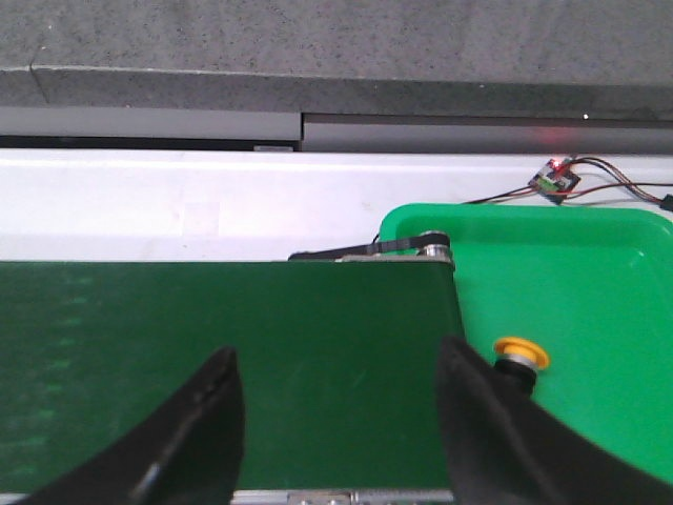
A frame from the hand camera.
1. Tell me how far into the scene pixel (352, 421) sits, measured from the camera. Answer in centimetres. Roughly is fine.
29 centimetres.
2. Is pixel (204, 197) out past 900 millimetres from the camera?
No.
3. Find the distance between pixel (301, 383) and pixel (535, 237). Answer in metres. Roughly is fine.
0.26 metres.
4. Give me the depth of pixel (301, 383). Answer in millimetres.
304 millimetres.
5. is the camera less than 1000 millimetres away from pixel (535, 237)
Yes.
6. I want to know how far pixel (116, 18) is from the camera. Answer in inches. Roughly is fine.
19 inches.
